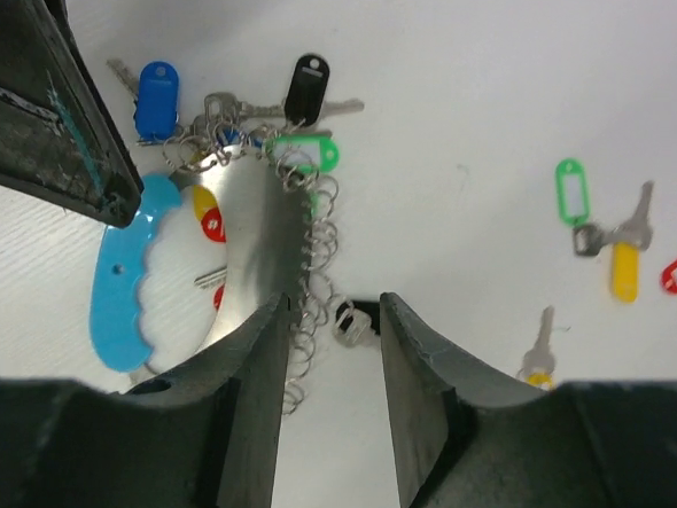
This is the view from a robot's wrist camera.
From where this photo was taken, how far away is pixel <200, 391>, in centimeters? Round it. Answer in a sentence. The depth is 7 centimeters.
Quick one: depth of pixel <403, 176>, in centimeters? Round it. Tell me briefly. 29 centimeters, roughly.
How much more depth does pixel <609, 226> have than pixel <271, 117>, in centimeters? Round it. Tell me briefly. Around 5 centimeters, I think.
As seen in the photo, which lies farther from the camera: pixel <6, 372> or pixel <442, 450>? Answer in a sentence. Pixel <6, 372> is more distant.
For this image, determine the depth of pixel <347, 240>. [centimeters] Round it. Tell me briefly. Somewhere near 29 centimeters.
